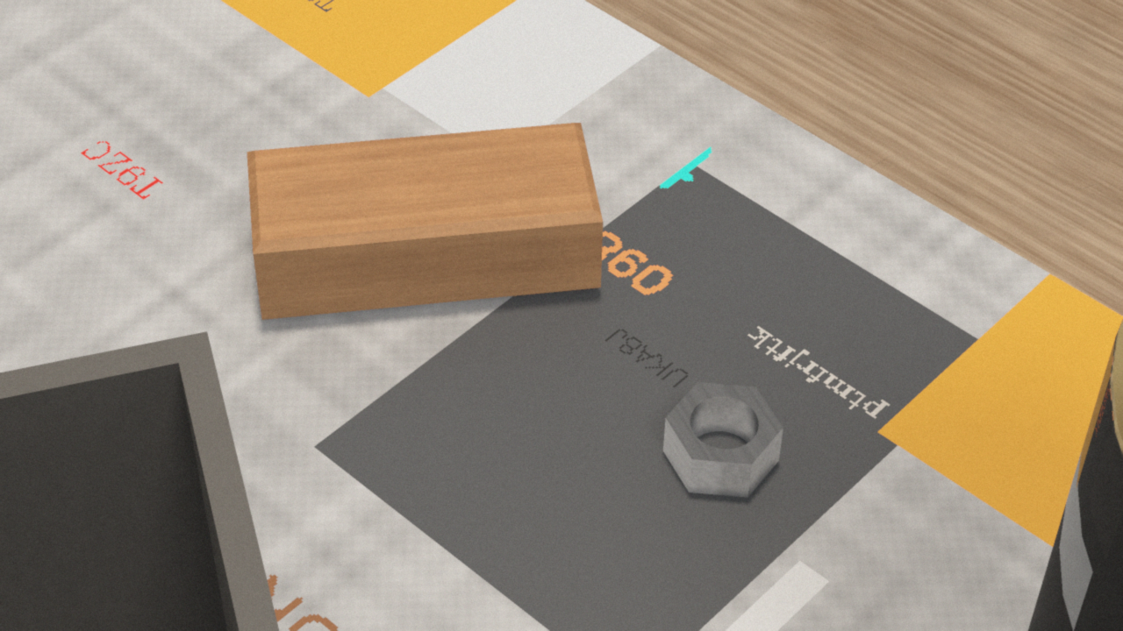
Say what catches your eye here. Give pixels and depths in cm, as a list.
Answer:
- block (424,220): 34.9 cm

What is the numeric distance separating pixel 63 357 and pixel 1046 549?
162 mm

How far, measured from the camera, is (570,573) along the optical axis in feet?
1.059

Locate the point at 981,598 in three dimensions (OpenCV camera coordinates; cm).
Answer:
(6.4, 4.3, 32.1)

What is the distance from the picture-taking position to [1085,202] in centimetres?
173.9

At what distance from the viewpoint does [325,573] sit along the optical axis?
0.322m

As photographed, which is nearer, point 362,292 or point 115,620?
point 115,620

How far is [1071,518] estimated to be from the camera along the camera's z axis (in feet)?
0.736

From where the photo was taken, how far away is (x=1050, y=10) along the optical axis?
1910 mm

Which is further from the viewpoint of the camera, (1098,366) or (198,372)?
(1098,366)

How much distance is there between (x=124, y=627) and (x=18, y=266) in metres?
0.102

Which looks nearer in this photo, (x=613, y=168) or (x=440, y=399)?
(x=440, y=399)

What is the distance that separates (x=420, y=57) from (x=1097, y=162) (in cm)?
144.9

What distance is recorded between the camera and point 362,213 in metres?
0.350

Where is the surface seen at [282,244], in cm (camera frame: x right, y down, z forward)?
(-4.5, -1.2, 34.5)

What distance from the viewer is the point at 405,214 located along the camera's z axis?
1.147ft

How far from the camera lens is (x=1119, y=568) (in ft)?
0.681

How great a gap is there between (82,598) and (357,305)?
9.3 centimetres
